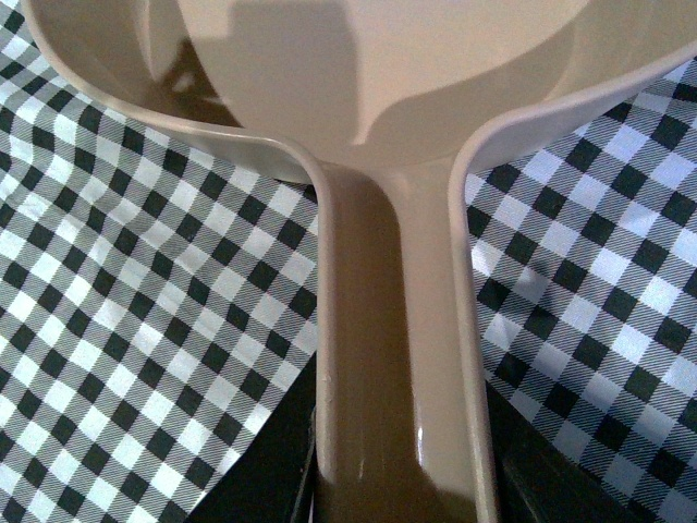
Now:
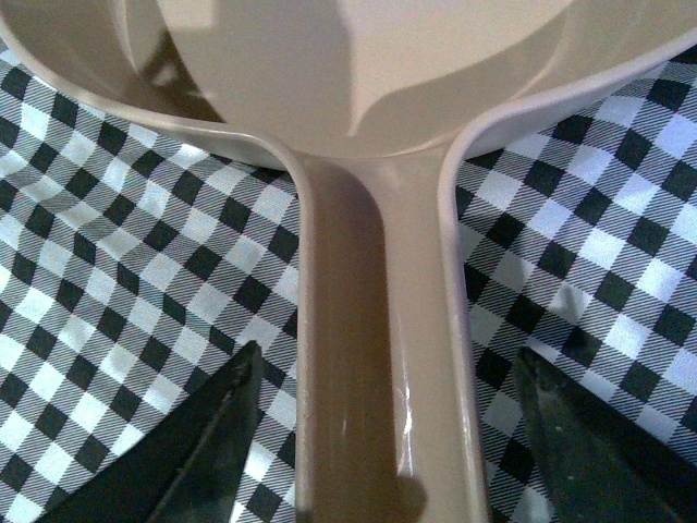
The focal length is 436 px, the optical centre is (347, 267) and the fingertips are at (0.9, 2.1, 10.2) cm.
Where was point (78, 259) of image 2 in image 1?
[116, 251]
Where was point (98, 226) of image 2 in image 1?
[141, 220]
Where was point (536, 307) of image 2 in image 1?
[551, 318]
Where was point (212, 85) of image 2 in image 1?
[230, 92]
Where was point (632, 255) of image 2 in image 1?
[636, 273]
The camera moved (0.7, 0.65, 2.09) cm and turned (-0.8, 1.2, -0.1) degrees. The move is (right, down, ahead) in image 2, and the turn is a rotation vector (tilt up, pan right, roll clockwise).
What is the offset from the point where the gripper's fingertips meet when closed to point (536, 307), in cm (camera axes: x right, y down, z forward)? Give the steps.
In image 1: (551, 318)
Lens distortion: small
Corrected for the turn = (551, 318) rotated by (0.8, -1.2, 0.1) degrees = (540, 312)
Shift in y = 312 - 307 = 5 px, too small to triangulate
Depth ≈ 13.8 cm
Right of the camera = (x - centre x) * depth / focal length = (536 - 347) * 13.8 / 436 = 6.0 cm
Down from the camera = (y - centre y) * depth / focal length = (307 - 267) * 13.8 / 436 = 1.3 cm
Offset = (right, down, depth) - fingertips = (6.0, 1.3, 13.8) - (0.9, 2.1, 10.2) = (5.1, -0.8, 3.6) cm
Would the fingertips close on that exact spot? no
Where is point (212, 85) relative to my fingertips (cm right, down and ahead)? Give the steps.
In image 1: (230, 92)
Lens distortion: small
Corrected for the turn = (230, 92) rotated by (0.8, -1.2, 0.1) degrees = (220, 84)
Shift in x = 220 - 212 = 8 px, too small to triangulate
Depth ≈ 16.0 cm
Right of the camera = (x - centre x) * depth / focal length = (212 - 347) * 16.0 / 436 = -5.0 cm
Down from the camera = (y - centre y) * depth / focal length = (85 - 267) * 16.0 / 436 = -6.7 cm
Offset = (right, down, depth) - fingertips = (-5.0, -6.7, 16.0) - (0.9, 2.1, 10.2) = (-5.9, -8.8, 5.8) cm
Would the fingertips close on that exact spot? no
